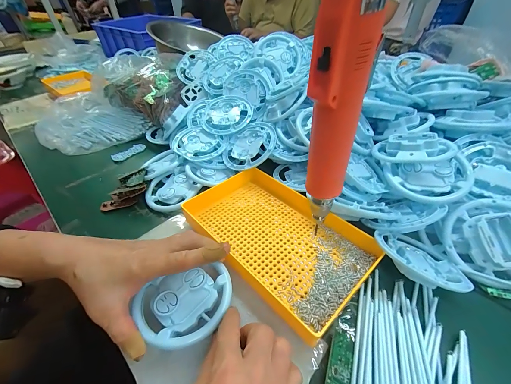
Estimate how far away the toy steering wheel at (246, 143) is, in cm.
43.5
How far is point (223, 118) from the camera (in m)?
0.47
